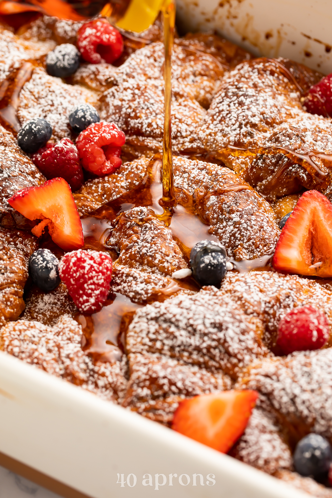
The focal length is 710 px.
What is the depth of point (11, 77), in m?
0.337
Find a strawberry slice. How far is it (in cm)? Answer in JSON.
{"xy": [215, 417], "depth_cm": 22.9}
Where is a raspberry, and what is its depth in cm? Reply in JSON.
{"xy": [86, 278], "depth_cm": 26.1}
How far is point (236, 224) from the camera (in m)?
0.285
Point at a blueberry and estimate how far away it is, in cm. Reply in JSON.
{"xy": [208, 263], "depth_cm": 26.7}
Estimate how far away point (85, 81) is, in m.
0.350
